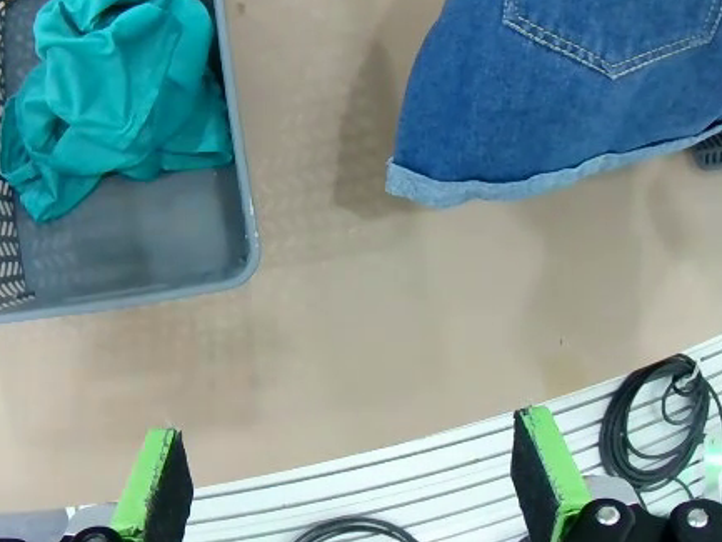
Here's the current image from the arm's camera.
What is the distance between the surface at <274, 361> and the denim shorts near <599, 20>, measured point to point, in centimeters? Around 36.1 cm, point to point.
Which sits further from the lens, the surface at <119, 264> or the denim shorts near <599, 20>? It would be the surface at <119, 264>.
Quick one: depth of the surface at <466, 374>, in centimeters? Roughly 52.7 cm.
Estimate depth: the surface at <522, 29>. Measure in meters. That's 0.299 m.
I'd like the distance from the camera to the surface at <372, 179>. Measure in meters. Roughly 0.510 m.
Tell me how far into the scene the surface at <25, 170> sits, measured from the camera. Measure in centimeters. 42.8 cm or so.
